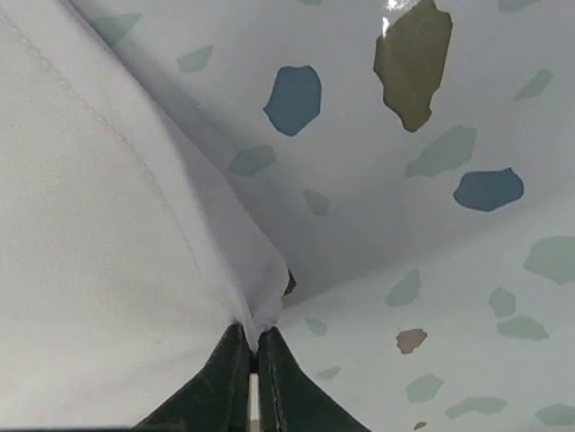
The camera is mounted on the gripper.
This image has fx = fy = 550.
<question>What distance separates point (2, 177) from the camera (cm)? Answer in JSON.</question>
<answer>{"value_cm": 13.4}</answer>
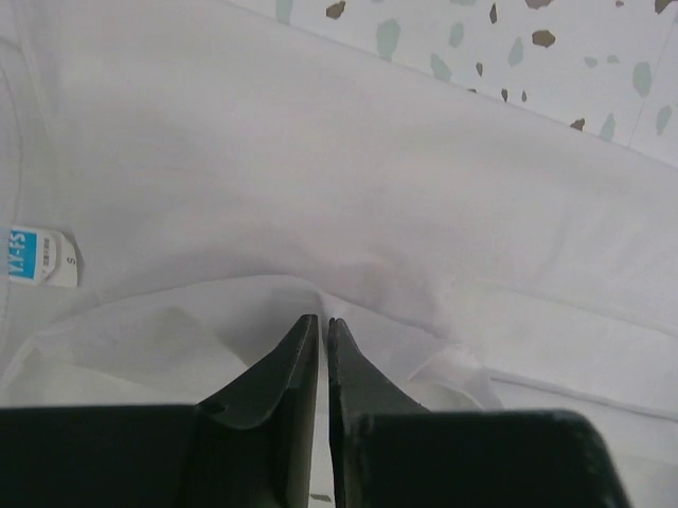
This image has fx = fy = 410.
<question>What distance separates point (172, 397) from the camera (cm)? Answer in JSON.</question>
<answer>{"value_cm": 19.5}</answer>
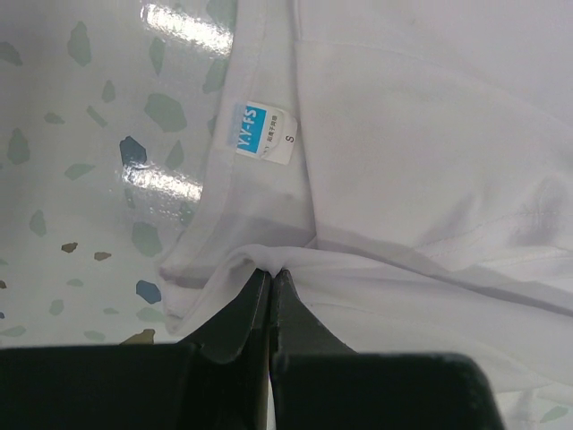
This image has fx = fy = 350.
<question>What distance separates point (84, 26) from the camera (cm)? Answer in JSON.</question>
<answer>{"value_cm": 14.8}</answer>
